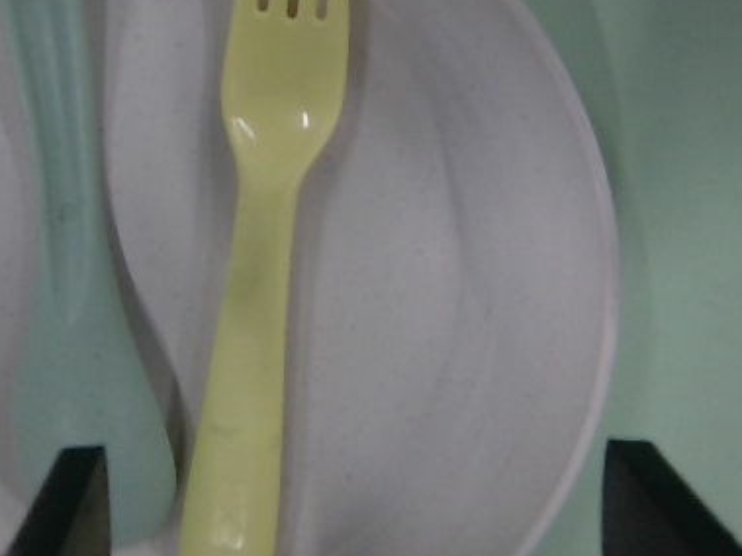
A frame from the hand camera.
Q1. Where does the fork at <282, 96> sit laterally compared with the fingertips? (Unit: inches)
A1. 0.5 inches to the left or so.

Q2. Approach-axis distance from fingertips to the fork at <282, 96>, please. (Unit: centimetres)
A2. The fork at <282, 96>: 3.1 centimetres.

